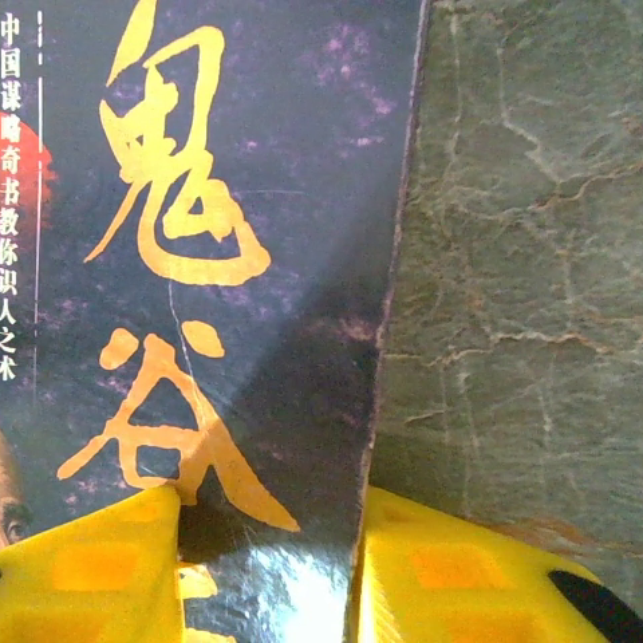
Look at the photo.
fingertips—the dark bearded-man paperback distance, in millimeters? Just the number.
58
